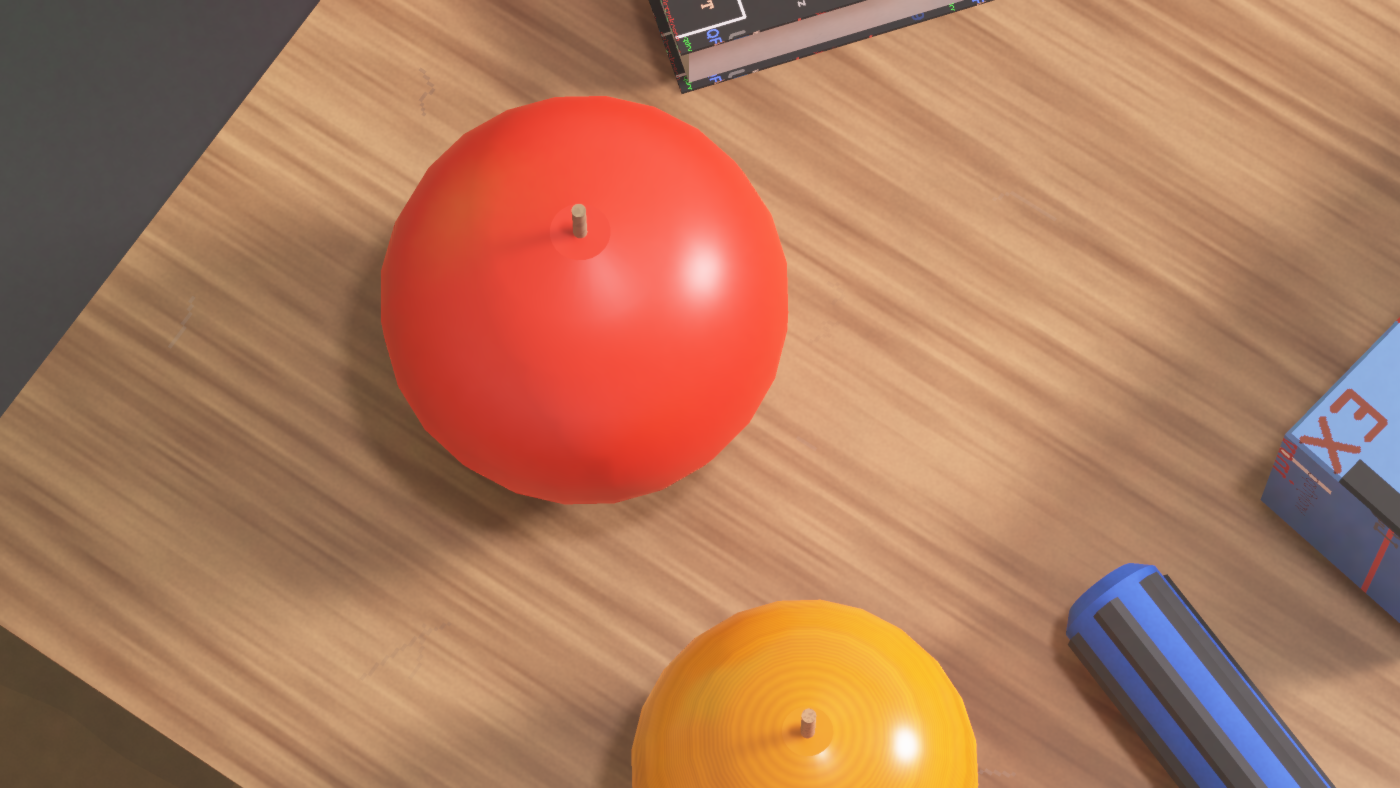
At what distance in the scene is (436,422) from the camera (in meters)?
0.820

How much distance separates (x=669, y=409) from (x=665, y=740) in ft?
0.194

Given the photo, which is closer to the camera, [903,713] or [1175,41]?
[903,713]

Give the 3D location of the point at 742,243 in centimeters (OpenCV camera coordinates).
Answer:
(0.8, -2.7, 81.3)

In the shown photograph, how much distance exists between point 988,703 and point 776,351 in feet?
0.258

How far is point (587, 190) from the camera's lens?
80.5 cm

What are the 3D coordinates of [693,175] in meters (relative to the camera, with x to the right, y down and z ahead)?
(-0.001, -0.039, 0.812)

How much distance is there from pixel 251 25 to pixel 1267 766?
0.806 ft

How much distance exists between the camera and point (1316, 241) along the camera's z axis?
87.5cm

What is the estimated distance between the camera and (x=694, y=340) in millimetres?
805

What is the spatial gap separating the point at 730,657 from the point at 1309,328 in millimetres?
146

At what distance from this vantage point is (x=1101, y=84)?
2.906 feet

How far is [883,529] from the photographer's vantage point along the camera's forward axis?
2.808 ft

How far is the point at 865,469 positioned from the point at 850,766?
0.092 meters

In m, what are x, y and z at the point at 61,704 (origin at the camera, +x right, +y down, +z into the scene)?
(-0.222, 0.108, 1.585)

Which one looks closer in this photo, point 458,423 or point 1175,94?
point 458,423

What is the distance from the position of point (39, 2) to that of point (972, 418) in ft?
0.657

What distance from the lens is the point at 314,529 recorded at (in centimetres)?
85.6

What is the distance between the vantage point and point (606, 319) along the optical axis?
0.799 meters

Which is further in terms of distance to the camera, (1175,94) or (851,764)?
(1175,94)

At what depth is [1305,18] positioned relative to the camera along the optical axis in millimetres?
890
